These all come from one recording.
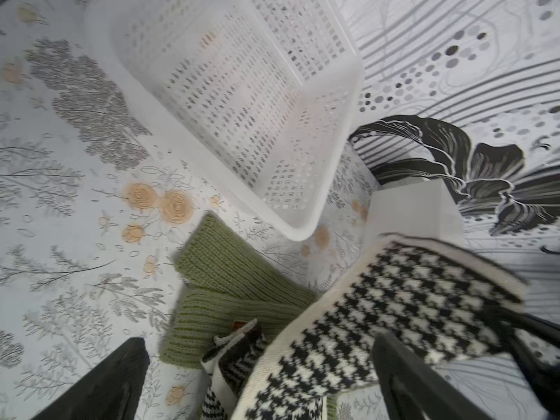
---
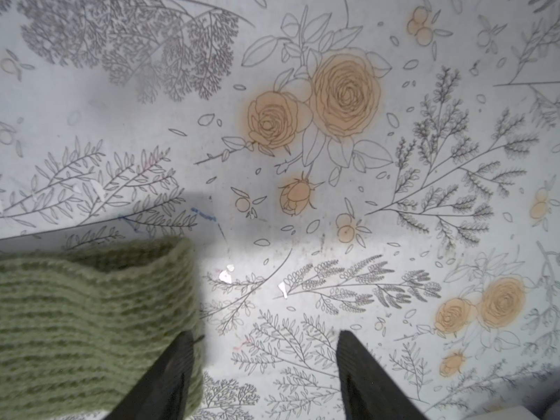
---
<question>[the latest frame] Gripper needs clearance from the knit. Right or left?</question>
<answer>Right.</answer>
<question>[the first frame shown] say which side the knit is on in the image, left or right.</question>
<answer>Right.</answer>
